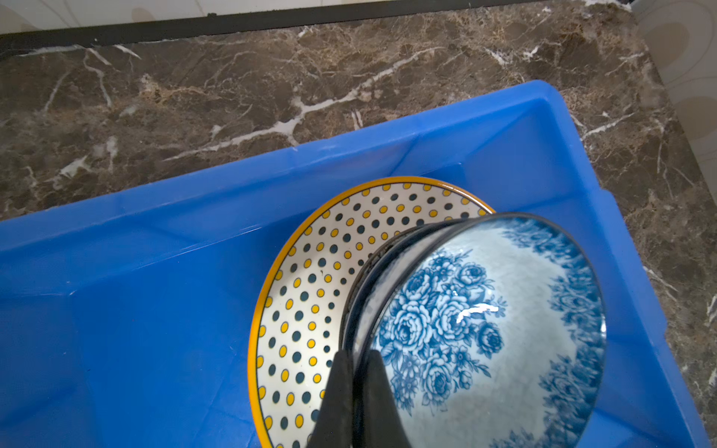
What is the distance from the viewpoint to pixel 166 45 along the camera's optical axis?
8.62 inches

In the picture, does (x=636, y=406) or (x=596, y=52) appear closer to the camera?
(x=636, y=406)

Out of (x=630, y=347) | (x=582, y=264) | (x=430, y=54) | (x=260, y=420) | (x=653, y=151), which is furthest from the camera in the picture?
(x=653, y=151)

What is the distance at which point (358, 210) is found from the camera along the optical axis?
0.175 meters

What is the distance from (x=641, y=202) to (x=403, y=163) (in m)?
0.326

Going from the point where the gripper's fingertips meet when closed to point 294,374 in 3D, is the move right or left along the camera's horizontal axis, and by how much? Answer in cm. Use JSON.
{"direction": "left", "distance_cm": 3.8}

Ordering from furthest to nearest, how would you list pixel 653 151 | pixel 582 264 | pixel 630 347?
pixel 653 151
pixel 630 347
pixel 582 264

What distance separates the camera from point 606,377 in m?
0.180

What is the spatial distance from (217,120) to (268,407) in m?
0.208

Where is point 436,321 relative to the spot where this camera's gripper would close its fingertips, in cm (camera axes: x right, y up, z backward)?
(4.4, 0.2, -4.0)

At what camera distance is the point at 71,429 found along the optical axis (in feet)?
0.497

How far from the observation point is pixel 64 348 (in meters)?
0.161

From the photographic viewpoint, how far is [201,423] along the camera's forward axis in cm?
17.8

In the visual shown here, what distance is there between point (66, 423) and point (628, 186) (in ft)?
1.775

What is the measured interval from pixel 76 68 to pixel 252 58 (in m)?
0.135

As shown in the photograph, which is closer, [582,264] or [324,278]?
[582,264]

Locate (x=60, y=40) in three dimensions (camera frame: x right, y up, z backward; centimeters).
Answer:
(-24.4, 14.2, -20.8)

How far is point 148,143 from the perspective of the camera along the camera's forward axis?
0.204 metres

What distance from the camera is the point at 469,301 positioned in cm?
13.5

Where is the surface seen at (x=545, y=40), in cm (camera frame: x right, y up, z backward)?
(23.4, 21.0, -30.8)

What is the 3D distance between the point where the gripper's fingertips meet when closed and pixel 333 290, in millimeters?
86

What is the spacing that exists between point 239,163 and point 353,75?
180 mm

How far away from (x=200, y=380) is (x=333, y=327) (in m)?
0.105

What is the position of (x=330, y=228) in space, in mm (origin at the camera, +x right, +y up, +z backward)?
(-17, -3, -170)

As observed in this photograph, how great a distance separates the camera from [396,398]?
0.395ft

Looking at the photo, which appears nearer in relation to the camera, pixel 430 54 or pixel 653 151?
pixel 430 54

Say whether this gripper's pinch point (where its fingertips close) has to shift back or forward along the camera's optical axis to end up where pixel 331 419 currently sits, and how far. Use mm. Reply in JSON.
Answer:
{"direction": "back", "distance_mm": 31}
